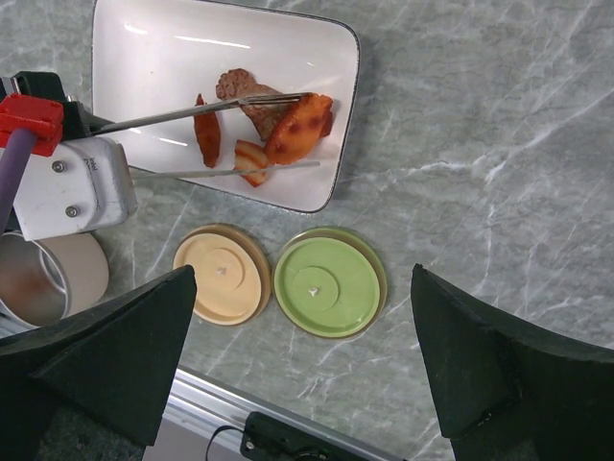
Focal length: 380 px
Prompt: Give the true size of the orange chunk along its longest axis. Give it in centimetres. A rough figure will do. Don't use digits.
Response: seven centimetres

Prompt: Measure the green lid at (329,285) to the tan lid at (223,274), straight line. Give it in centimetres. A rough figure will do. Don't use digits.
Response: eleven centimetres

Prompt: How wide is the orange chunk, so I know how far to open the claw? Give it in centimetres. A rough figure will do. Don't use digits.
Response: four centimetres

Prompt: Between the orange chunk and the green lid at (329,285), which is at greater depth?
Response: the green lid

Prompt: Say the depth of the tan lid at (223,274). Give it in centimetres. A rough figure will do. Don't use digits.
Response: forty centimetres

